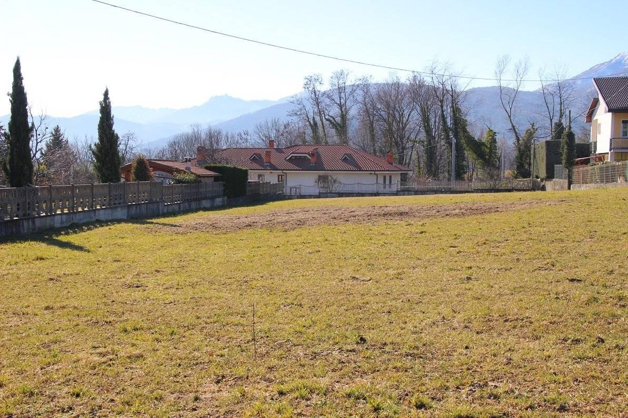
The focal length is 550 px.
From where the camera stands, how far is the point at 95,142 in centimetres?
3177

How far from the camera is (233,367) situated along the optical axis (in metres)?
6.25

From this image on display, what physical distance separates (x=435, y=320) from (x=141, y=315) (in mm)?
4535

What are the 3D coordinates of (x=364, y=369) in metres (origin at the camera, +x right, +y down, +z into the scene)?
(0.57, 1.80, 6.12)

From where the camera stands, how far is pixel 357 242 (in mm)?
15703

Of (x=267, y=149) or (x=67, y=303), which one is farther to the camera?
(x=267, y=149)

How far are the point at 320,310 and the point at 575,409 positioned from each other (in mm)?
4361

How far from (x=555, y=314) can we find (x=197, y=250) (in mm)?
10075

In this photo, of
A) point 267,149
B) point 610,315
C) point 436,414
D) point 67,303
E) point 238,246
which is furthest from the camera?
point 267,149

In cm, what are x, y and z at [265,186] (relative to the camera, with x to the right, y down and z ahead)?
(-409, -191, 4612)

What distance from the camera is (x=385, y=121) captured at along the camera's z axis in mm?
75312

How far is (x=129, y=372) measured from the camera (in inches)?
241

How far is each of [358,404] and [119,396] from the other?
2397 millimetres

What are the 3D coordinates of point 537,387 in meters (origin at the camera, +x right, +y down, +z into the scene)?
(2.24, 1.78, 5.46)

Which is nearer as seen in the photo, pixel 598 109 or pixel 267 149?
pixel 598 109

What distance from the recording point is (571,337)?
684cm

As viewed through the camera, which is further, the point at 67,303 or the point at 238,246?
the point at 238,246

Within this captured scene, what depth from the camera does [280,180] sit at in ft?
194

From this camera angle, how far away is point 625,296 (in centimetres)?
838

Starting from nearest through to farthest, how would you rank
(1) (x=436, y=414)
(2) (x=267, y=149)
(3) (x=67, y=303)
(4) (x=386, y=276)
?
(1) (x=436, y=414) < (3) (x=67, y=303) < (4) (x=386, y=276) < (2) (x=267, y=149)

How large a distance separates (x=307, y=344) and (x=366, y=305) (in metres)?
2.15

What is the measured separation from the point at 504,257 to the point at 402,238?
155 inches

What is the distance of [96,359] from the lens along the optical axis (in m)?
6.54
